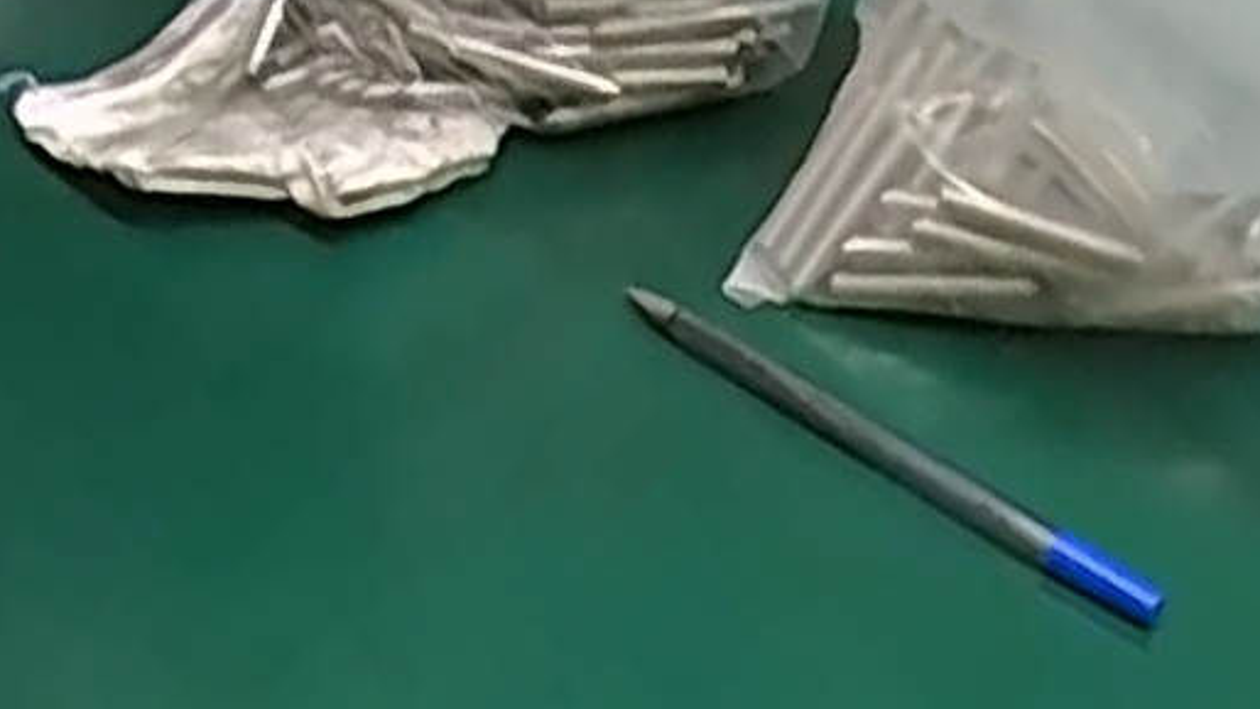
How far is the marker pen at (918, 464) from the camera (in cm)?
41.9
